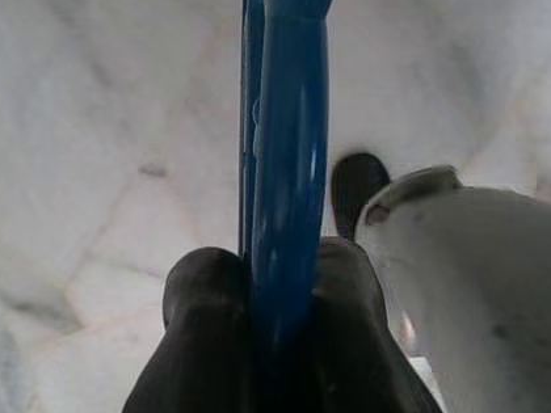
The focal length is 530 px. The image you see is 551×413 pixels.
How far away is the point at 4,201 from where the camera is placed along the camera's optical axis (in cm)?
64.9

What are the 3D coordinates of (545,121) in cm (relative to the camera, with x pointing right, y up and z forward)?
(28.6, 8.9, 60.1)

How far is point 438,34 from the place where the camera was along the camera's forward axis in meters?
0.591

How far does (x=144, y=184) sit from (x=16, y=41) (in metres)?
0.225

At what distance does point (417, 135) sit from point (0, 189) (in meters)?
0.508

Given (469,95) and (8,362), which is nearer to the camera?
(469,95)

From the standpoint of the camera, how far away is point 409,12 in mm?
588

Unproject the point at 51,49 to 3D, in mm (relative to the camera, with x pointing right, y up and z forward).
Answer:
(-262, 185, 613)

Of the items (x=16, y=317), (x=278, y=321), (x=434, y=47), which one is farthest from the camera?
(x=16, y=317)

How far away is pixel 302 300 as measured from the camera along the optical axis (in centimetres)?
6.9

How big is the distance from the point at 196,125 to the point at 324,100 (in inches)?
22.34

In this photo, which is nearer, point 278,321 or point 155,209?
point 278,321

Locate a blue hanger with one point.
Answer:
[287, 127]

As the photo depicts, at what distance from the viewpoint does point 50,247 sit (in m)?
0.656

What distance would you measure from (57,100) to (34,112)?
33mm

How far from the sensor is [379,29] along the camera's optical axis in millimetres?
592

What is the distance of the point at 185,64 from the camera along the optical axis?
0.608 m

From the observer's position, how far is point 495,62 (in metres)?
0.594
